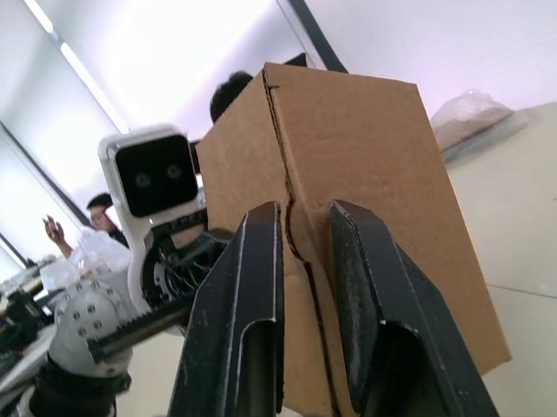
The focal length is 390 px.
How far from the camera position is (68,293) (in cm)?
26.7

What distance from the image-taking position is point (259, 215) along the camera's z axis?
0.273 ft

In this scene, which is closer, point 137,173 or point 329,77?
point 329,77

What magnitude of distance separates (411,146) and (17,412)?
11.50 inches

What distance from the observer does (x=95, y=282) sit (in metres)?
0.261

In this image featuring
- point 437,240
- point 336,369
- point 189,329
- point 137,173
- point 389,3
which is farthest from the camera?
point 389,3

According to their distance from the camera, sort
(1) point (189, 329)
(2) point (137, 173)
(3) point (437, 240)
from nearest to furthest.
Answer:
(1) point (189, 329)
(3) point (437, 240)
(2) point (137, 173)

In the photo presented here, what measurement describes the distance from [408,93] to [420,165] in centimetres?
3.0

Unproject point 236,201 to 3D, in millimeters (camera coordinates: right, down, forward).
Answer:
(-15, -3, 138)

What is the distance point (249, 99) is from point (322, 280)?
6.0cm

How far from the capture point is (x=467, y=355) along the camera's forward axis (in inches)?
2.41

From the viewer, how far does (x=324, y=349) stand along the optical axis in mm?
95

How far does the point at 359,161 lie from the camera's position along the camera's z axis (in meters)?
0.118

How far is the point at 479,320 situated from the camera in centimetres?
12.9

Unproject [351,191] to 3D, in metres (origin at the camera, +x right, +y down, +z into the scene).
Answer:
(0.021, -0.005, 0.113)

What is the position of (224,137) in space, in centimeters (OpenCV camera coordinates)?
(-2.0, -2.7, 14.3)

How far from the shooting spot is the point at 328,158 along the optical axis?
110 mm

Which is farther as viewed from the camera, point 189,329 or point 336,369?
point 336,369

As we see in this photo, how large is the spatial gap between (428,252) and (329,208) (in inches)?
1.75

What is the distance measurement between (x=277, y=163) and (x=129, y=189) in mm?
124

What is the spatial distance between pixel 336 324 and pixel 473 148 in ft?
1.806

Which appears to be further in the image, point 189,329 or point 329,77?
point 329,77

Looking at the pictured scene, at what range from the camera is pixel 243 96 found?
0.122 m
